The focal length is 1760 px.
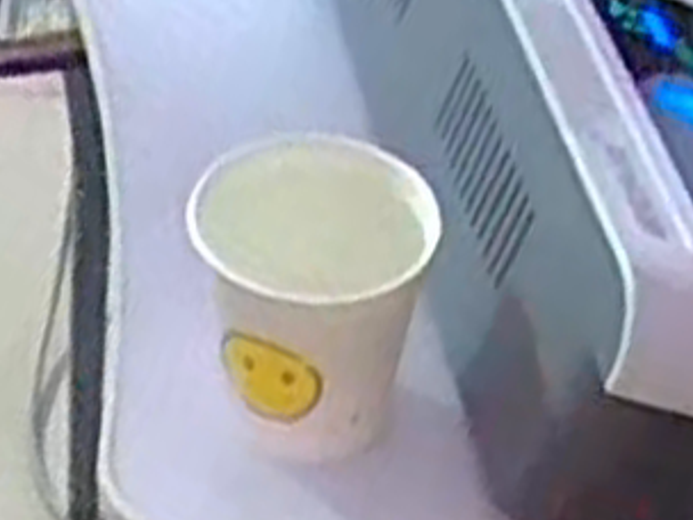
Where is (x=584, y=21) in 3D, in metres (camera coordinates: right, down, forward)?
(0.069, -0.069, 0.510)

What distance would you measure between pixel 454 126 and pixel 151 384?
4.81 inches

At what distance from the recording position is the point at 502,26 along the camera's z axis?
497 millimetres

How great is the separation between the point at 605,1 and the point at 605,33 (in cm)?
3.7

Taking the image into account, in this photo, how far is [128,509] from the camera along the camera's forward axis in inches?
19.45

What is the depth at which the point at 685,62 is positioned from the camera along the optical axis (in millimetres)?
538

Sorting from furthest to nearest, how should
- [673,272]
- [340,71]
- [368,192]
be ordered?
1. [340,71]
2. [368,192]
3. [673,272]

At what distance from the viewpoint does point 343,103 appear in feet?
2.14

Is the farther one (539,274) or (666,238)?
(539,274)

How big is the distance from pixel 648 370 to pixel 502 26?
118 millimetres

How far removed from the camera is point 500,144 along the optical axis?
1.649ft

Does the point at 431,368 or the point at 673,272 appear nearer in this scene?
the point at 673,272

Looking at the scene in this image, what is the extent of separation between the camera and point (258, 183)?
49.0 cm

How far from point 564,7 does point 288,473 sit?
6.14 inches

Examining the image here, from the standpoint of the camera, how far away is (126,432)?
1.624 feet

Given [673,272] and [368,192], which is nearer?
[673,272]

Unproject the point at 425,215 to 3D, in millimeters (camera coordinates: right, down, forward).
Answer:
(22, -12, 488)

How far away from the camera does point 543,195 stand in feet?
1.59

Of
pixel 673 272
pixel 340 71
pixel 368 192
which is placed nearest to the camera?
pixel 673 272

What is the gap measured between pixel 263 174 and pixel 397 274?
0.05 metres

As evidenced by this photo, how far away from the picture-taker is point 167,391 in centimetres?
51.0

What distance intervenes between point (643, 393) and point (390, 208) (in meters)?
0.10

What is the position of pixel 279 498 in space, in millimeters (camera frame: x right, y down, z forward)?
(-19, 68, 500)
